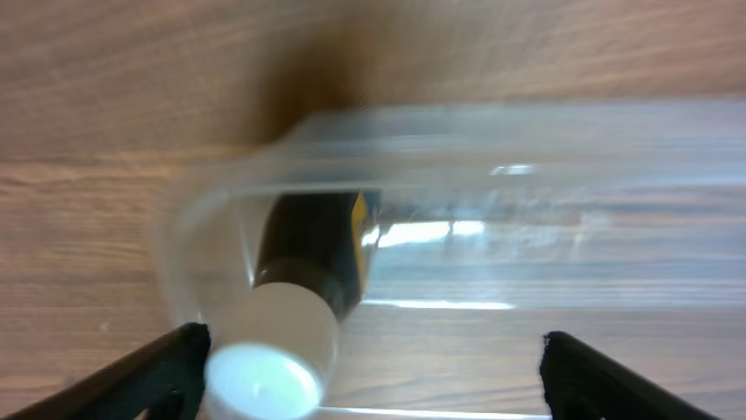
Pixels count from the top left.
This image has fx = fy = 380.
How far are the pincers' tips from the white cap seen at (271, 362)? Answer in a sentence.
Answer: The separation between the fingertips and the white cap seen at (271, 362) measures 2.5 cm.
